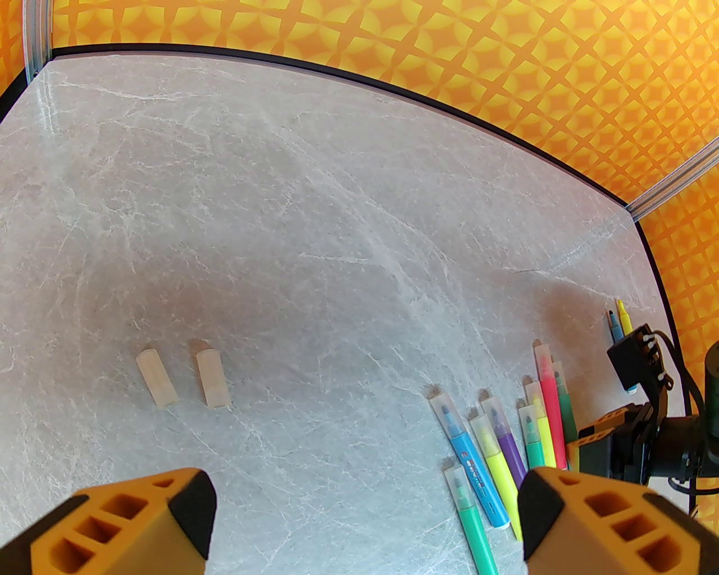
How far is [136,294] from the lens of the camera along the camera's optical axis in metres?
0.225

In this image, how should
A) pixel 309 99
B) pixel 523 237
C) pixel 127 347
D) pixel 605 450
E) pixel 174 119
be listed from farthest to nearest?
pixel 523 237
pixel 309 99
pixel 174 119
pixel 605 450
pixel 127 347

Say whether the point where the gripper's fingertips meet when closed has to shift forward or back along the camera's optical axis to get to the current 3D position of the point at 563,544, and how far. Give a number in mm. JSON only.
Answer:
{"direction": "back", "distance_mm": 31}

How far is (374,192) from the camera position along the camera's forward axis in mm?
345

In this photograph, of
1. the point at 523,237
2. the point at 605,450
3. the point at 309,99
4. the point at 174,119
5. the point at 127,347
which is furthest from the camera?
the point at 523,237

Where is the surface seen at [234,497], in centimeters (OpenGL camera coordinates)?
(-7.6, -12.2, -20.2)

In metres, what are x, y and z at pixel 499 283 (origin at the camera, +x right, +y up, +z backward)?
(0.145, 0.019, -0.366)

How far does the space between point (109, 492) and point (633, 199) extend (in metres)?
0.986

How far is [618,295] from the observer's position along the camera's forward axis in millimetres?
479

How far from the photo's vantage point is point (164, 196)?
260 mm

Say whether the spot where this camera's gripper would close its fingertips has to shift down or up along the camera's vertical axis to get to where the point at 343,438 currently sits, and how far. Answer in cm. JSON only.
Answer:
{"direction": "down", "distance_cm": 4.7}

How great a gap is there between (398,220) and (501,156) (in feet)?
0.811

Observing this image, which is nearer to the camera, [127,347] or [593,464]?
[127,347]

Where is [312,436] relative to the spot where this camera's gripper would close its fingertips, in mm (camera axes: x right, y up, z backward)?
(-25, -43, -146)

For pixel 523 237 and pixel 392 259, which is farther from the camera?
pixel 523 237

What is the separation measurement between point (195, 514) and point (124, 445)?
15.4 cm

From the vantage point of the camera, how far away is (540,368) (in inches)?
13.53

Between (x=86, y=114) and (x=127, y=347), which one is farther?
(x=86, y=114)

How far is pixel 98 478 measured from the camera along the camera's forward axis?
0.169 meters

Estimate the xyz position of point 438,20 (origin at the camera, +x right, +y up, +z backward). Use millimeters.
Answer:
(101, 349, -356)

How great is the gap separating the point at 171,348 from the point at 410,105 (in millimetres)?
406

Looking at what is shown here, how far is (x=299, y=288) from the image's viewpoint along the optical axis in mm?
277

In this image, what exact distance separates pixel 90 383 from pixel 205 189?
17.5 centimetres

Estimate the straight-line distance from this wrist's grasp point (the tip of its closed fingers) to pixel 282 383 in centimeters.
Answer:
16.0

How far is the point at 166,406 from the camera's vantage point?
20.7cm

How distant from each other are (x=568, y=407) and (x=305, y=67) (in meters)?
0.497

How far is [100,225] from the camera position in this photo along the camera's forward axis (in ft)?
0.754
